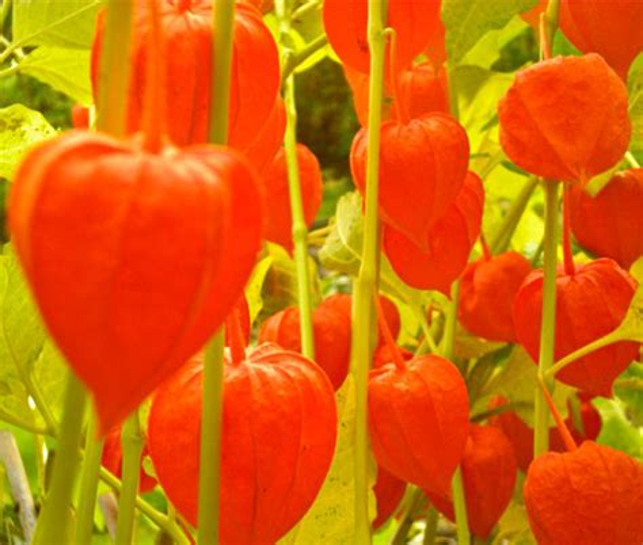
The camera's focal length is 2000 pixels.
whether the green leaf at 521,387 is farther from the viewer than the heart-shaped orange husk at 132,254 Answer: Yep
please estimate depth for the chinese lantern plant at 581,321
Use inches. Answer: I'd estimate 26 in.
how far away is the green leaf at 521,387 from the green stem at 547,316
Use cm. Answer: Around 13 cm.
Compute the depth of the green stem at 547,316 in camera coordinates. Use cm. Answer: Roughly 64 cm from the viewpoint.
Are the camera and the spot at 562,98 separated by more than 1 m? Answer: Nope
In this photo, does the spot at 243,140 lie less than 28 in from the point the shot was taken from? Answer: Yep
